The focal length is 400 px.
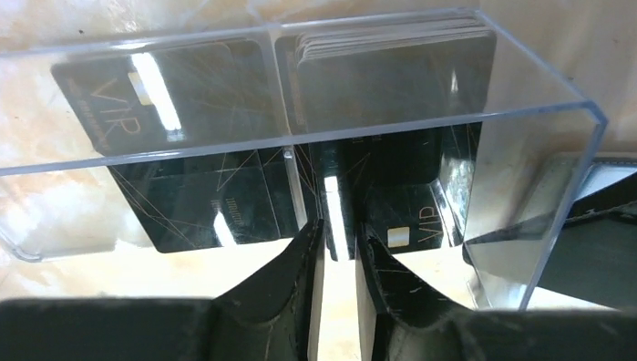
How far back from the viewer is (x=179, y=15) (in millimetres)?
117

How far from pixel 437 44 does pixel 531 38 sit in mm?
32

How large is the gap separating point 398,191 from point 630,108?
9.3 centimetres

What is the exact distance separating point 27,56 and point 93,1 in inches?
1.17

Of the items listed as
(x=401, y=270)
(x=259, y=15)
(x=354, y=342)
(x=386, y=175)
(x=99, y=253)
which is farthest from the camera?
(x=354, y=342)

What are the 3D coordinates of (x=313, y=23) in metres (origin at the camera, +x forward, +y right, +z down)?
(0.119, -0.002, -0.048)

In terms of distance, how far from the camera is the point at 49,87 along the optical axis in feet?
0.425

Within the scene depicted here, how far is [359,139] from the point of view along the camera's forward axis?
132 mm

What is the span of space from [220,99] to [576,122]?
132mm

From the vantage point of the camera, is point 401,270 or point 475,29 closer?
point 401,270

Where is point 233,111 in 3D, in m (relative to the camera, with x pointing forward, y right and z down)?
(0.132, -0.028, -0.023)

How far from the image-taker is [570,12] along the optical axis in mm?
119

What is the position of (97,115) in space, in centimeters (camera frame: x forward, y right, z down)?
(13.4, -7.3, -2.2)

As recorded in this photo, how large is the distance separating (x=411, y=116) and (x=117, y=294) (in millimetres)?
172

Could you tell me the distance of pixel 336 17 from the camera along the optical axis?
11.8 cm

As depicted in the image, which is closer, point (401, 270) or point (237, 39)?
point (401, 270)

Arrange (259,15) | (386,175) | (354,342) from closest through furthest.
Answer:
(259,15) → (386,175) → (354,342)

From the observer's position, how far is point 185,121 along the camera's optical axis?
134 millimetres

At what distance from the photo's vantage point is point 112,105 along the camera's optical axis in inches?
5.17

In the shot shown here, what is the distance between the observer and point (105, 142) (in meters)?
0.138

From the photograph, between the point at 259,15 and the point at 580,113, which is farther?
the point at 580,113

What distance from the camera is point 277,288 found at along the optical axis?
85 mm

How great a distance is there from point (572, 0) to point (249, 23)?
99mm
